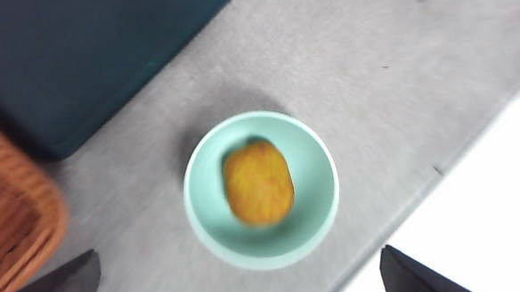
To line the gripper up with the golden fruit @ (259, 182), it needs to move 13 mm right.
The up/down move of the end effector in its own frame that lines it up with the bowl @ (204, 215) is 85 mm down.
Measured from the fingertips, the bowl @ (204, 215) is 207 mm away.
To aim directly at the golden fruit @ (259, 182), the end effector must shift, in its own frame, down.
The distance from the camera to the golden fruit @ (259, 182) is 324 mm.
